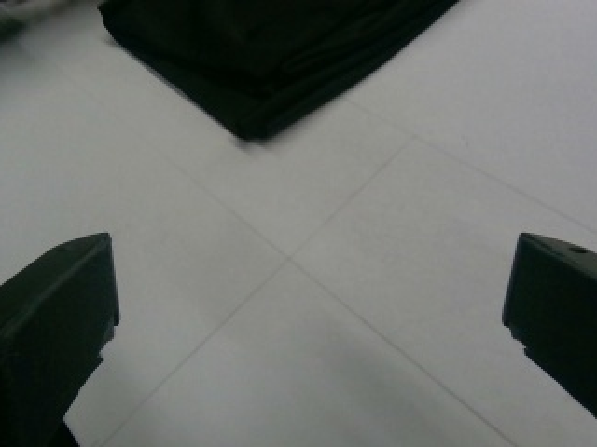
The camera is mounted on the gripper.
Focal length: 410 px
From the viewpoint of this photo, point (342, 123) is 21.7 cm away.
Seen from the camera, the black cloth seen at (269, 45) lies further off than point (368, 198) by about 3.7 cm.
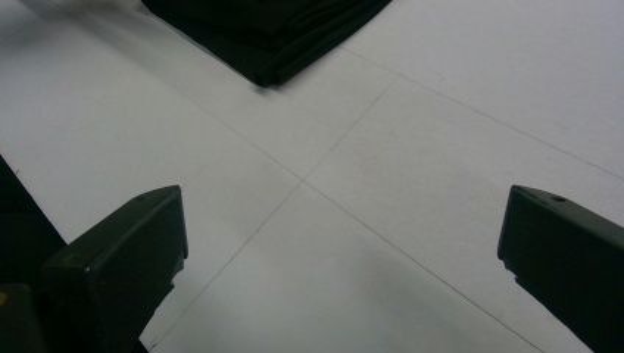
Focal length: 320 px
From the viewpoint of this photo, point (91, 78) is 23.6 cm away.
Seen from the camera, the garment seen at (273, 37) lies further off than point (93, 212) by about 3.0 cm.
